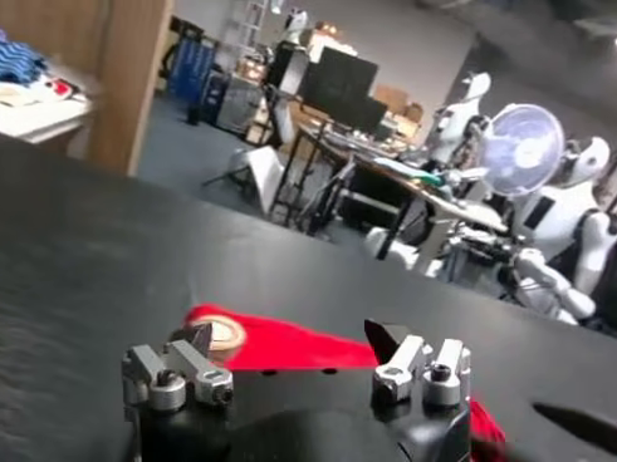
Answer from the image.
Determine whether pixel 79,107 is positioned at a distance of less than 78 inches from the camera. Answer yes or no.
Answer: Yes.
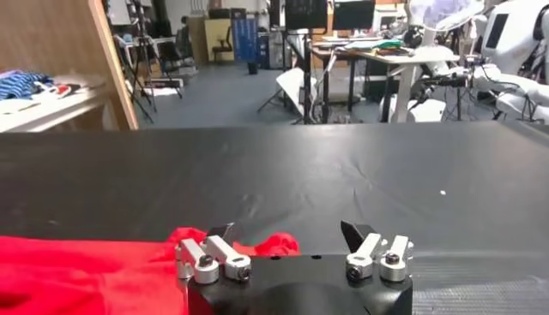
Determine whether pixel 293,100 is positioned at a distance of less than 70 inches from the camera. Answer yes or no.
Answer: No.
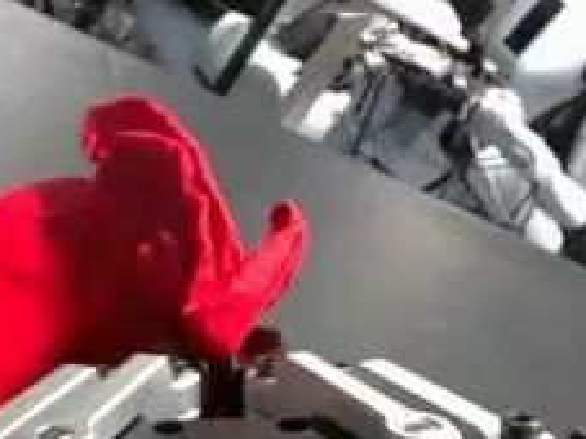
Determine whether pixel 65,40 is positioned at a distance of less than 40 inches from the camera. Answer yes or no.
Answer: Yes.
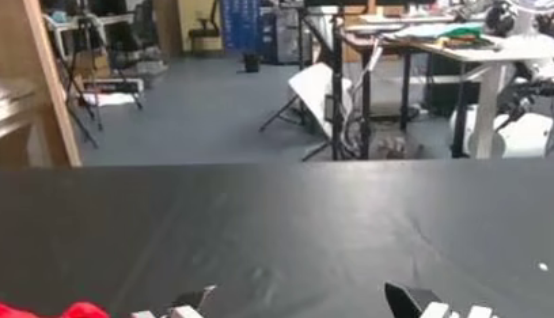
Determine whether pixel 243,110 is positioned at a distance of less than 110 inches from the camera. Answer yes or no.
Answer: No.
